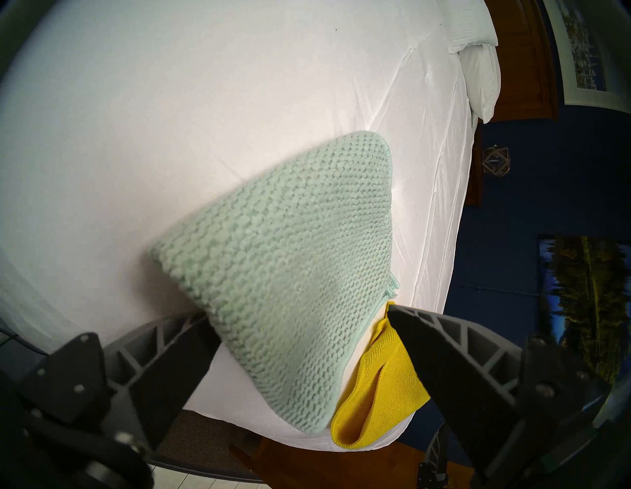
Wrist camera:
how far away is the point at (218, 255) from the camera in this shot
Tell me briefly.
89 millimeters from the camera.
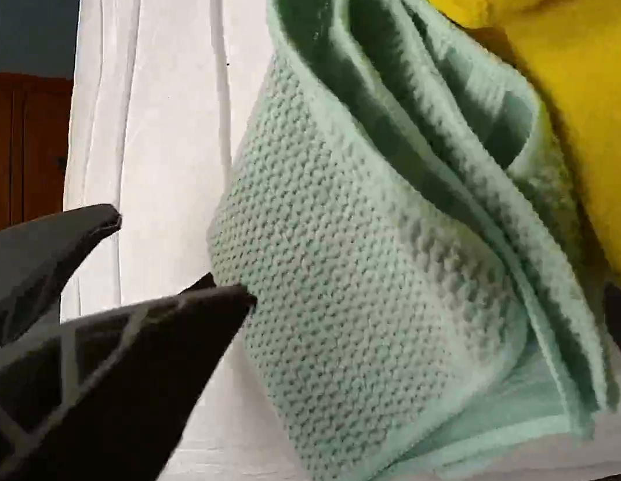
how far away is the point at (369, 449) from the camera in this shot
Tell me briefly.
191 millimeters from the camera.
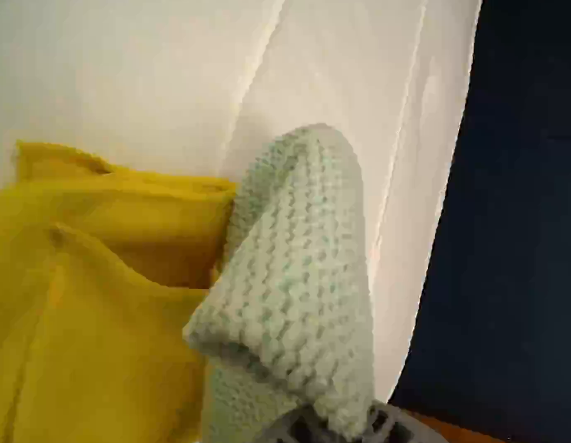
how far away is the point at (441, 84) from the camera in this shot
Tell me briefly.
568 millimeters from the camera.
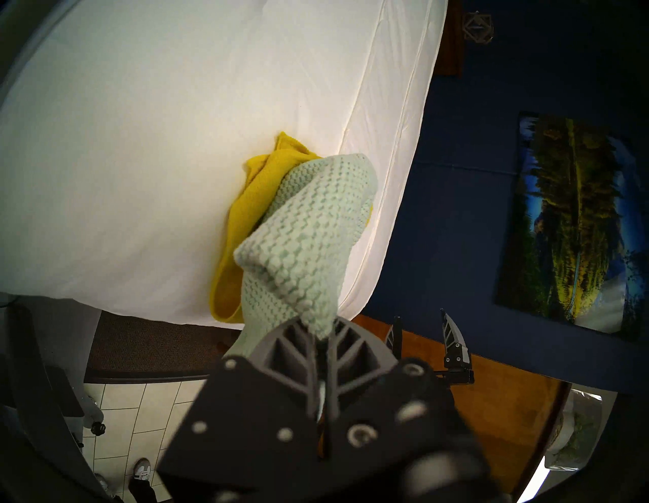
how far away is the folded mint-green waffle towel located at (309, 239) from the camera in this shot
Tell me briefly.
115 millimeters from the camera.
